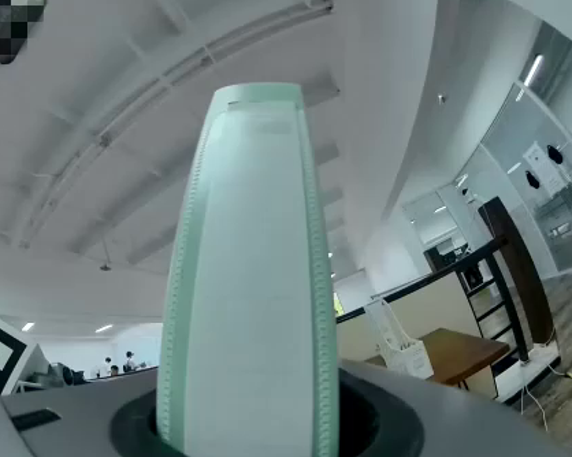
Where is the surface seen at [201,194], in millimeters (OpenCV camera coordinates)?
(-34, -14, 79)

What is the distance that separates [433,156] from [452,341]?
4.152m

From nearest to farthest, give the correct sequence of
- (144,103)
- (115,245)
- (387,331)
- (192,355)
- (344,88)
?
(192,355) → (387,331) → (144,103) → (344,88) → (115,245)

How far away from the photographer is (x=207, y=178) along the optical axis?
0.272 feet

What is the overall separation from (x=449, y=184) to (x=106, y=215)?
645.2 cm

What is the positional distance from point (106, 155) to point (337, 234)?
5.917m

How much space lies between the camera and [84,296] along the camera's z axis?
3.006 m

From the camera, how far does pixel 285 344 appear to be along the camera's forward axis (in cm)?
5.9

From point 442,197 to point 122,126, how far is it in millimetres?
5176

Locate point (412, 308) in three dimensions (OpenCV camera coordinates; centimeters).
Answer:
(74.4, 44.5, 105.4)

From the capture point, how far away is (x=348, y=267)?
710.8 cm

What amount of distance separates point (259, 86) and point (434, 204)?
15.468ft

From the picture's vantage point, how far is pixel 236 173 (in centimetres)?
8.5

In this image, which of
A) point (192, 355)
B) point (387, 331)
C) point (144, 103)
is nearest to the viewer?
point (192, 355)

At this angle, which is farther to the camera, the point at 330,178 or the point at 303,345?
the point at 330,178

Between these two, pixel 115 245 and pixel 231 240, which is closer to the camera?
pixel 231 240

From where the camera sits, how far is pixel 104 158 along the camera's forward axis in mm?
2082

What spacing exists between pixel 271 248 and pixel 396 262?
15.055 feet

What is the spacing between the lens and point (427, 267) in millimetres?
3130

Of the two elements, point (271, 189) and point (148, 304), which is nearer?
point (271, 189)

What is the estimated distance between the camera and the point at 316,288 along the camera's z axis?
69 millimetres

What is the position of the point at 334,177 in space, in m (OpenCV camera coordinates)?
(1.039, -1.104, 4.388)

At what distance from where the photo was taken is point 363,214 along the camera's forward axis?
4.117 m
